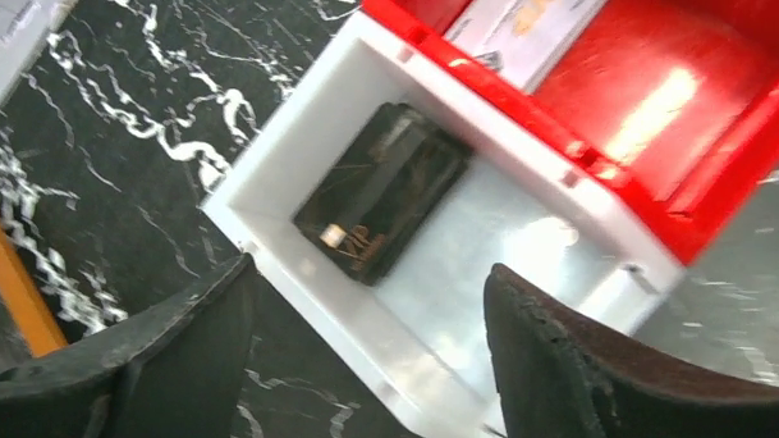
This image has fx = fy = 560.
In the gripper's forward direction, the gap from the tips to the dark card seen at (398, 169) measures 12 cm.
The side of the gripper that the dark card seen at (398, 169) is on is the right.
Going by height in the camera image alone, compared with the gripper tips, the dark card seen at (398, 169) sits higher.
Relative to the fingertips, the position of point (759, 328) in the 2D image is lower.
